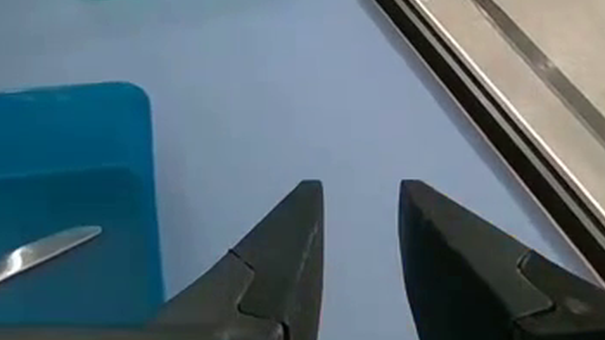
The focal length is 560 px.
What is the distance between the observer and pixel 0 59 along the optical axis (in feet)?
1.325

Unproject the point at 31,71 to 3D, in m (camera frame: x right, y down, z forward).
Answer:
(-0.193, -0.071, 0.401)

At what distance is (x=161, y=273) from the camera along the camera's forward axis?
0.329 meters

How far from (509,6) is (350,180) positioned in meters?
1.834

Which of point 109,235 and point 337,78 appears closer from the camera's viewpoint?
point 109,235

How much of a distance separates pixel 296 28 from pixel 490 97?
0.166 m

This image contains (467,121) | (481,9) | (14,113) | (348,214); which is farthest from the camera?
(481,9)

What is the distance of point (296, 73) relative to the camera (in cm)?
43.4

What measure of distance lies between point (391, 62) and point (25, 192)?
11.11 inches

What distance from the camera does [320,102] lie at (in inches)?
16.51

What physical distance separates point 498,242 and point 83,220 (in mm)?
305

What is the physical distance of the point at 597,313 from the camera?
0.201 feet

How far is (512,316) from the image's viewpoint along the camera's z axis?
0.063 metres

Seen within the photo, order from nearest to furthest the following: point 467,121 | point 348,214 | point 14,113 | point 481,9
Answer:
point 14,113 < point 348,214 < point 467,121 < point 481,9

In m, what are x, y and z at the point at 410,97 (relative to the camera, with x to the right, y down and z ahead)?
(0.085, -0.057, 0.435)

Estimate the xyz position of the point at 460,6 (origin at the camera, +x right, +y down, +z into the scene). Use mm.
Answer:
(559, -579, 1918)

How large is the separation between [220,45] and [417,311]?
37.4cm

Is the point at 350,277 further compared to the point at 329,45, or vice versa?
the point at 329,45

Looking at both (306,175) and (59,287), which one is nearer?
(59,287)

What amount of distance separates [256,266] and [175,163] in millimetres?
312

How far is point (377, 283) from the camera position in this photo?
0.345 meters

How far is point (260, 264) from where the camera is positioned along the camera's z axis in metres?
0.073

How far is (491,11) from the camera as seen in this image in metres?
1.927
